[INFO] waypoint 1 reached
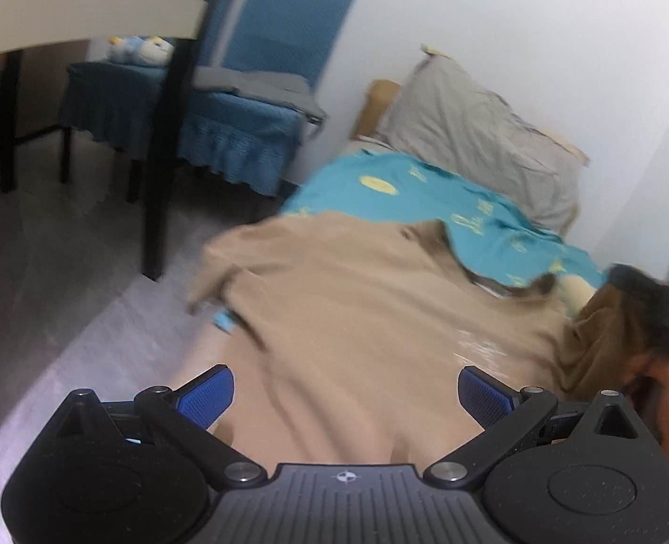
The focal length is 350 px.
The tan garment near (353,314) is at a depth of 33 centimetres.
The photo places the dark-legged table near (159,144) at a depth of 64 centimetres.
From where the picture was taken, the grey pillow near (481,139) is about 93 centimetres away.
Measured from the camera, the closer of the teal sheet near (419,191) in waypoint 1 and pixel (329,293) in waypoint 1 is pixel (329,293) in waypoint 1.
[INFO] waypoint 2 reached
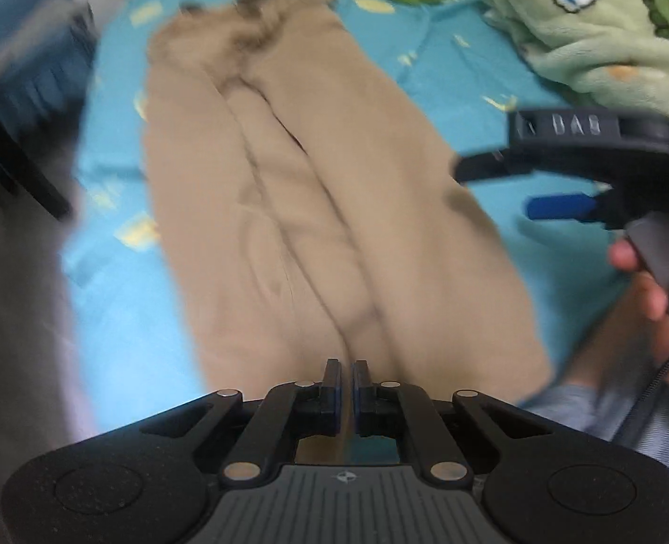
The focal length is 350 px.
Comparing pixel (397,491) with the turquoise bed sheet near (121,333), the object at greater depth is the turquoise bed sheet near (121,333).
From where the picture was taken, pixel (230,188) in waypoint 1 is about 133 centimetres away.
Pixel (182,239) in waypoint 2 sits 26 centimetres from the camera.
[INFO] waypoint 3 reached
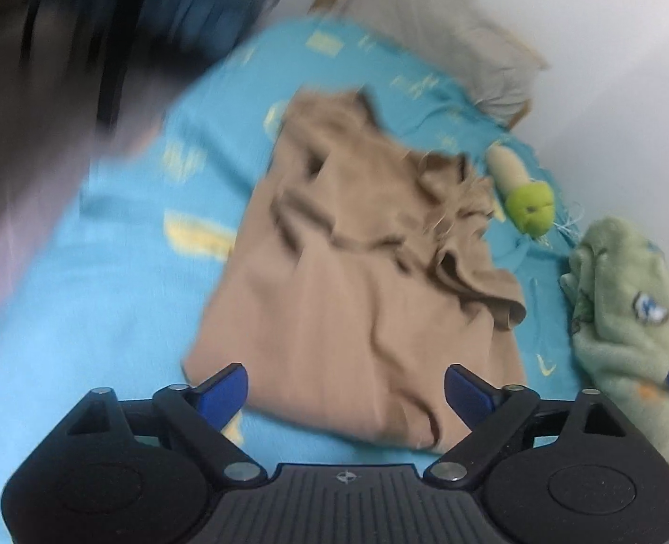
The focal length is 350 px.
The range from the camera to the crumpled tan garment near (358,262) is 27 centimetres.
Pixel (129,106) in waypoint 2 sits 37 centimetres from the camera.
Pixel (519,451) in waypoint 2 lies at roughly 6 centimetres from the camera.
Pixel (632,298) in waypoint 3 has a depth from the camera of 40 centimetres.
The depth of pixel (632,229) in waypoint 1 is 103 centimetres.
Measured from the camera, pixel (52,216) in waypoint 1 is 85 centimetres away.
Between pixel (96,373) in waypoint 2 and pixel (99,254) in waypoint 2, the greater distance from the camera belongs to pixel (99,254) in waypoint 2.
